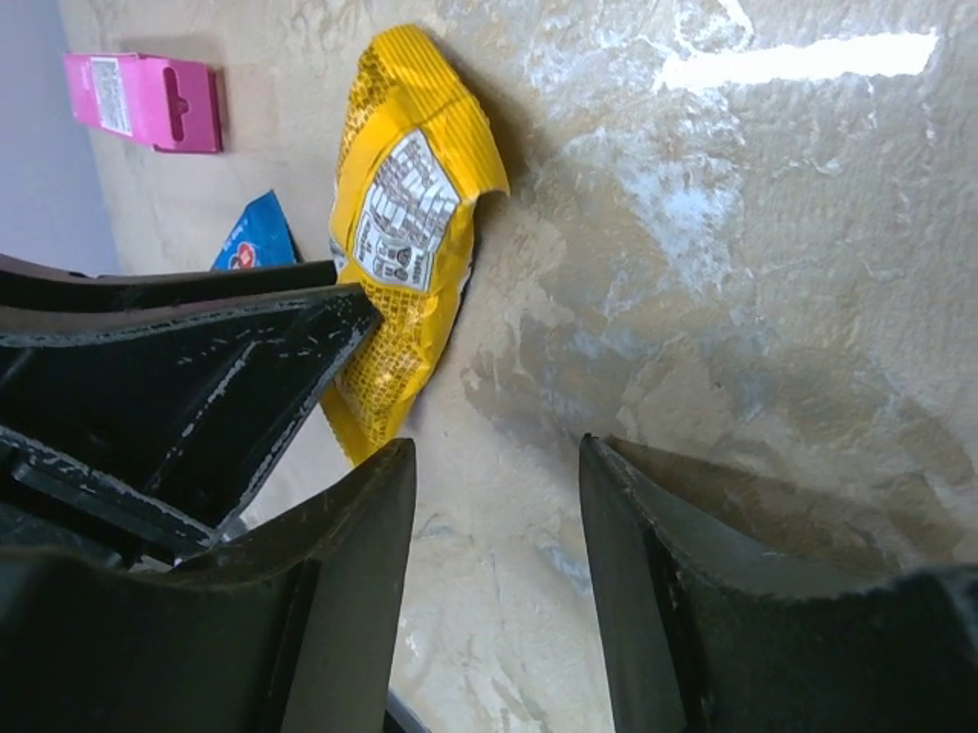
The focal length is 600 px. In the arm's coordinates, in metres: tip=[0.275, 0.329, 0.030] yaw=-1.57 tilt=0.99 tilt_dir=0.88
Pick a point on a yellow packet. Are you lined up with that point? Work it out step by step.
Yellow packet: pixel (419, 156)
Going straight down, the gripper lands at: (550, 428)
Offset right in the picture ≈ -0.019 m
Offset up in the picture ≈ 0.069 m
Picture right, in the arm's axes = (cos(yaw), sin(yaw)) = (cos(-1.57), sin(-1.57)) = (0.001, -1.000)
Picture up, in the arm's axes = (-sin(yaw), cos(yaw)) = (1.000, 0.001)
Move = offset right · picture right + offset up · picture up = -0.019 · (0.001, -1.000) + 0.069 · (1.000, 0.001) = (0.069, 0.019) m
Target = tip + move = (0.275, 0.329) + (0.069, 0.019) = (0.344, 0.348) m
Length of the move = √(0.069² + 0.019²) = 0.072 m
Lined up (within 0.02 m)? 0.072 ≥ 0.02, so no
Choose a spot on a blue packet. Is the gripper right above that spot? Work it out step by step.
Blue packet: pixel (260, 240)
Going straight down, the gripper lands at: (550, 428)
Offset right in the picture ≈ -0.160 m
Offset up in the picture ≈ 0.040 m
Picture right, in the arm's axes = (cos(yaw), sin(yaw)) = (cos(-1.57), sin(-1.57)) = (0.001, -1.000)
Picture up, in the arm's axes = (-sin(yaw), cos(yaw)) = (1.000, 0.001)
Move = offset right · picture right + offset up · picture up = -0.160 · (0.001, -1.000) + 0.040 · (1.000, 0.001) = (0.040, 0.160) m
Target = tip + move = (0.275, 0.329) + (0.040, 0.160) = (0.315, 0.489) m
Length of the move = √(0.040² + 0.160²) = 0.165 m
Lined up (within 0.02 m)? 0.165 ≥ 0.02, so no
